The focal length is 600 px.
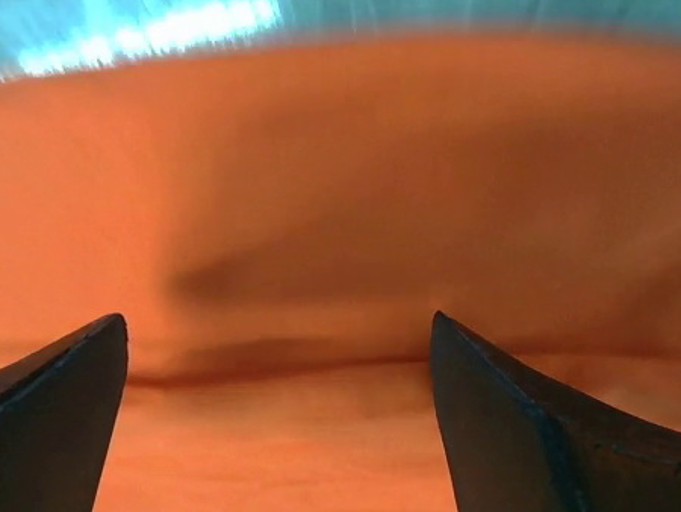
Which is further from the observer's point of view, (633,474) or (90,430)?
(90,430)

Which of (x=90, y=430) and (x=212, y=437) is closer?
(x=90, y=430)

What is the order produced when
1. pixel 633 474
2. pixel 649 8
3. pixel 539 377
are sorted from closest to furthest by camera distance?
pixel 633 474 < pixel 539 377 < pixel 649 8

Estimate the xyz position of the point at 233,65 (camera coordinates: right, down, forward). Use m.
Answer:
(-0.025, -0.044, 0.137)

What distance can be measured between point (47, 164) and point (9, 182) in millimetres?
14

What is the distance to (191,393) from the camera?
177mm

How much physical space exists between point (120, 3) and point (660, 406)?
0.167 m

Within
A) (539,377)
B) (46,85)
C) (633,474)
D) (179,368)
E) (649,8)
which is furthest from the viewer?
(179,368)

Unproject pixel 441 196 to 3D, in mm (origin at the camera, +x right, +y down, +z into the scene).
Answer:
(24, -14, 144)

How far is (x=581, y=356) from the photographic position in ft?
0.512

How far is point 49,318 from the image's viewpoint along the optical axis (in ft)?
0.568

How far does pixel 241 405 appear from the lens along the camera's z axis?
0.578 feet

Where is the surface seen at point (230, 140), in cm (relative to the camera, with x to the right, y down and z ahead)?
(-2.7, -2.8, 14.4)

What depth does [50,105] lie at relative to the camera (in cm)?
14.7

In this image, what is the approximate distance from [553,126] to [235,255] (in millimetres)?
83

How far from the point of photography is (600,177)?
13.8 cm

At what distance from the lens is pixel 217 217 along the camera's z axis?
153 mm

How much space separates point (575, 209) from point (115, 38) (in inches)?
4.57

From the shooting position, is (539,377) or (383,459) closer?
(539,377)

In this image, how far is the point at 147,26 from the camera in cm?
13.7

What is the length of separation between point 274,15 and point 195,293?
0.075 metres

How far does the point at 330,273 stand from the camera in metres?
0.155

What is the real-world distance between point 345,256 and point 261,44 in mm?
55
